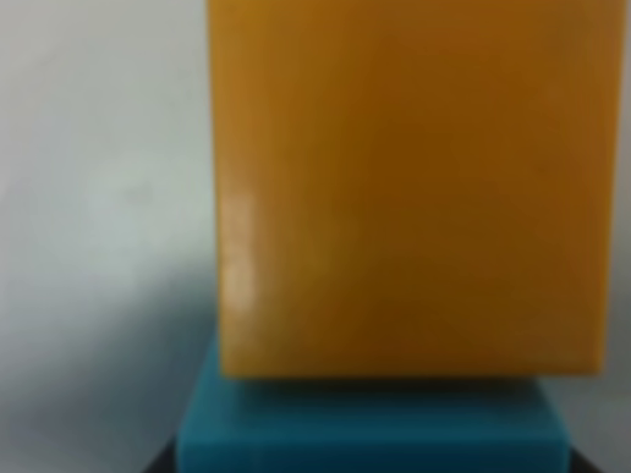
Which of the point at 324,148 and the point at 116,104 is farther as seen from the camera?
the point at 116,104

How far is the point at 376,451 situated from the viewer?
0.076 m

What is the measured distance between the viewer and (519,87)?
0.076 m

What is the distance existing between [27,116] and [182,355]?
4.4 cm

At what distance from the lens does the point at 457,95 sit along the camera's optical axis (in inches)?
3.01

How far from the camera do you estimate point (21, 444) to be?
0.122 m

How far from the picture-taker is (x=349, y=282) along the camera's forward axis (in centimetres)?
7.8

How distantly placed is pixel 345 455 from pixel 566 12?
5.0cm

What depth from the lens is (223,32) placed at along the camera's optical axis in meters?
0.076

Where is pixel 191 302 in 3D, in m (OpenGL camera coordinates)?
(-0.020, -0.011, -0.117)

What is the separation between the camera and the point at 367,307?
0.255ft

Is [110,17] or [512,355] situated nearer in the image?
[512,355]

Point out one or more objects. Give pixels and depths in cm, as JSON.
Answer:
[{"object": "small orange matte cube", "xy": [415, 174], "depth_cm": 7.8}]

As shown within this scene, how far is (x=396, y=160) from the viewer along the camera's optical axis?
77 mm

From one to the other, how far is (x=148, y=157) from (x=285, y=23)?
1.80 inches

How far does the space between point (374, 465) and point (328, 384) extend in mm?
12

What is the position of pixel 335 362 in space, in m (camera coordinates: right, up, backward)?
(0.002, -0.013, -0.078)
